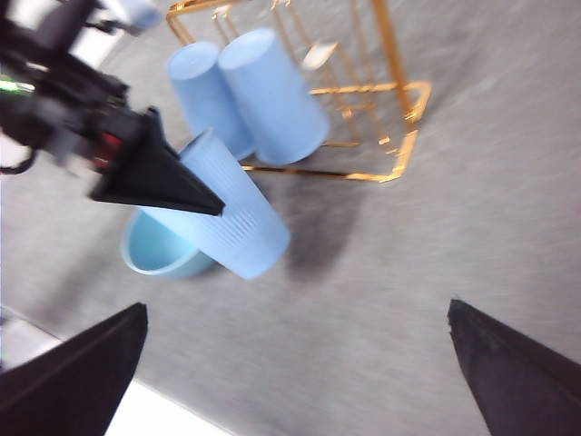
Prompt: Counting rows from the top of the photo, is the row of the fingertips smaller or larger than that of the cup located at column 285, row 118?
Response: larger

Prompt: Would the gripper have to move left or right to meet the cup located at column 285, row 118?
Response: left

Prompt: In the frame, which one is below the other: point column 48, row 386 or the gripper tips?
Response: point column 48, row 386

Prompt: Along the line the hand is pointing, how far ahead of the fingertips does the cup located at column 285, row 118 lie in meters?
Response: approximately 0.285 m

